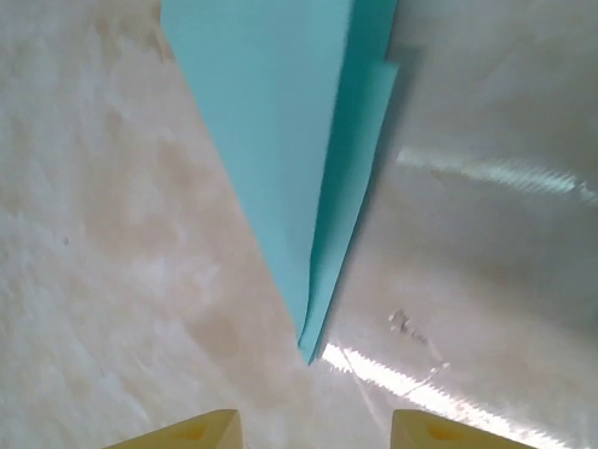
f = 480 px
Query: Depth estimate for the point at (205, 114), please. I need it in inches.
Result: Roughly 6.8 inches.
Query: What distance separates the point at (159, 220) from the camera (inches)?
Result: Roughly 7.6 inches.
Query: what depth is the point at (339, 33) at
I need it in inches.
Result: Roughly 5.5 inches.
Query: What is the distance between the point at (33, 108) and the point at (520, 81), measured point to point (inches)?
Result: Roughly 8.9 inches.
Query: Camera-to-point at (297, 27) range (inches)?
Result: Roughly 5.8 inches.
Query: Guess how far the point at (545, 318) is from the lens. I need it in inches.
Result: Roughly 4.5 inches.
